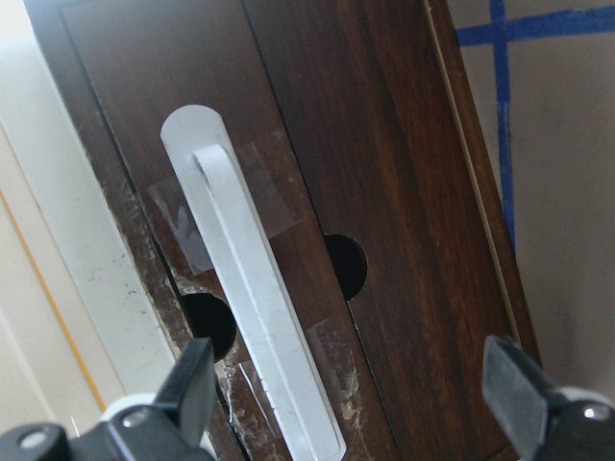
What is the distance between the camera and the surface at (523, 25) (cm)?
About 21.1cm
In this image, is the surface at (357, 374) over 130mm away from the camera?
Yes
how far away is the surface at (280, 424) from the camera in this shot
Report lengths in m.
About 0.234m
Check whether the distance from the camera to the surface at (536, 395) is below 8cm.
No
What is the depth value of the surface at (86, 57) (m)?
About 0.201m
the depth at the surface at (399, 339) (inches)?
About 10.3in
